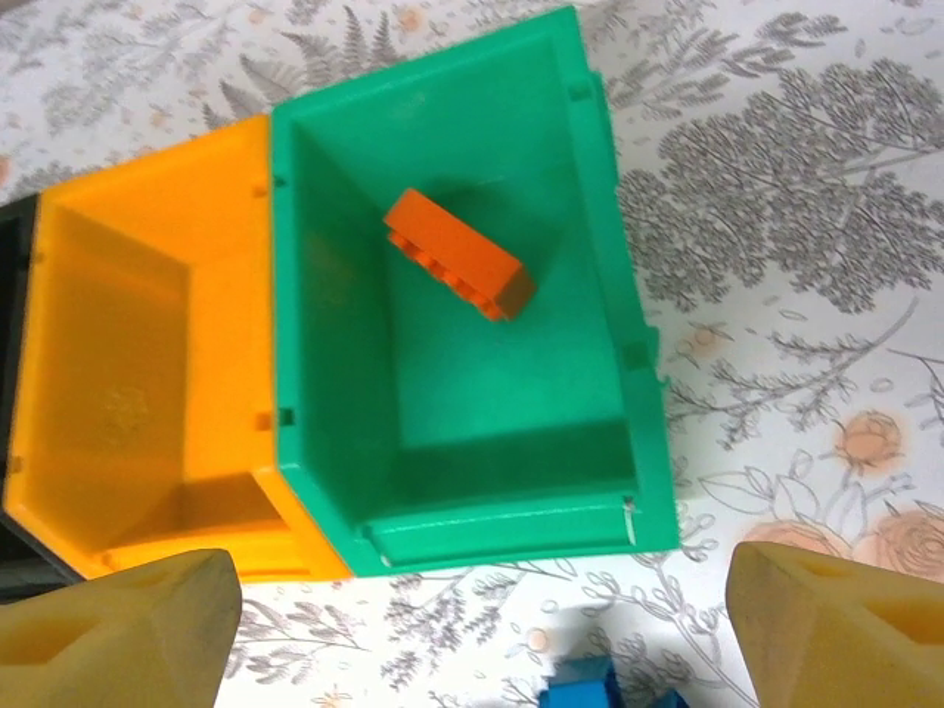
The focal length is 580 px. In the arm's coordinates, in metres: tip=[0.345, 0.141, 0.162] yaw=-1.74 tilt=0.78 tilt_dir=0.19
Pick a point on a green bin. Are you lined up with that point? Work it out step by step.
Green bin: at (488, 443)
Going straight down, the gripper lands at: (587, 542)
Gap right in the picture ≈ -0.044 m
Gap up in the picture ≈ 0.039 m
Picture right, in the arm's axes = (cos(yaw), sin(yaw)) = (cos(-1.74), sin(-1.74)) = (-0.168, -0.986)
Picture up, in the arm's axes = (-sin(yaw), cos(yaw)) = (0.986, -0.168)
Move = gap right × picture right + gap up × picture up = -0.044 × (-0.168, -0.986) + 0.039 × (0.986, -0.168) = (0.046, 0.037) m
New position = tip + move = (0.345, 0.141) + (0.046, 0.037) = (0.391, 0.178) m
Length of the move = √(0.046² + 0.037²) = 0.059 m
Lined up (within 0.02 m)? 0.059 ≥ 0.02, so no
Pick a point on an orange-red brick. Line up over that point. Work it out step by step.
Orange-red brick: at (457, 255)
Going straight down, the gripper lands at: (587, 542)
Gap right in the picture ≈ -0.044 m
Gap up in the picture ≈ 0.110 m
Picture right, in the arm's axes = (cos(yaw), sin(yaw)) = (cos(-1.74), sin(-1.74)) = (-0.168, -0.986)
Picture up, in the arm's axes = (-sin(yaw), cos(yaw)) = (0.986, -0.168)
Move = gap right × picture right + gap up × picture up = -0.044 × (-0.168, -0.986) + 0.110 × (0.986, -0.168) = (0.116, 0.025) m
New position = tip + move = (0.345, 0.141) + (0.116, 0.025) = (0.461, 0.166) m
Length of the move = √(0.116² + 0.025²) = 0.119 m
Lined up before moving (within 0.02 m)? 0.119 ≥ 0.02, so no
